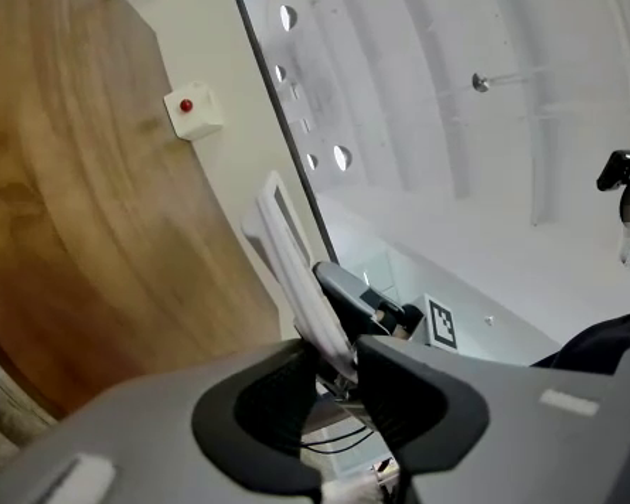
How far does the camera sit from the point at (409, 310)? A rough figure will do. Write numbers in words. Twenty-three centimetres
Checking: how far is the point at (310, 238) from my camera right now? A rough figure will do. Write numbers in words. Seventy centimetres
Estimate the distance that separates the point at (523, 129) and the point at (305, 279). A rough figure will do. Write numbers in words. Two hundred ninety-one centimetres
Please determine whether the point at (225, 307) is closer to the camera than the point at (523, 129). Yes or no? Yes
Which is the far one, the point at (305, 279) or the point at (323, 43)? The point at (323, 43)
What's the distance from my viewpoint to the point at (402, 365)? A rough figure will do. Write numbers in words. Eight centimetres
